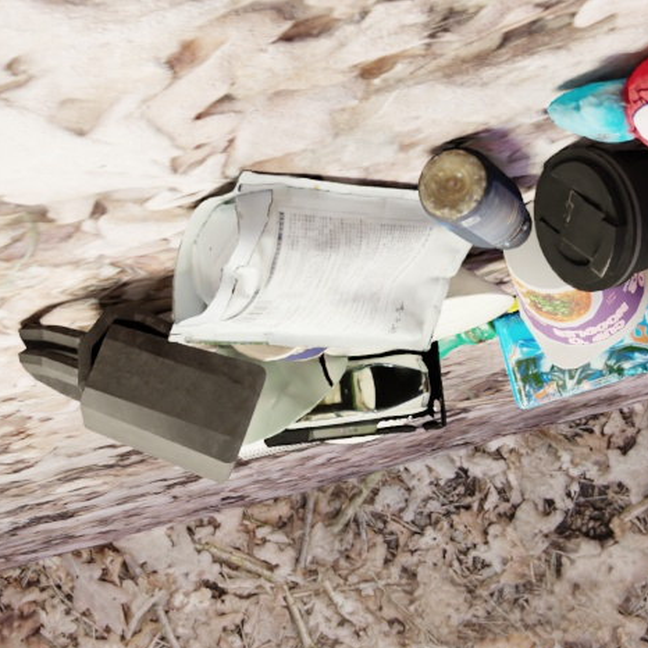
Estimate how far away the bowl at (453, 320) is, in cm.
114.8
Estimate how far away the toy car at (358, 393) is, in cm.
123.8
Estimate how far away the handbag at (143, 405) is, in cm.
104.4
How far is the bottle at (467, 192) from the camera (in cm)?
91.8
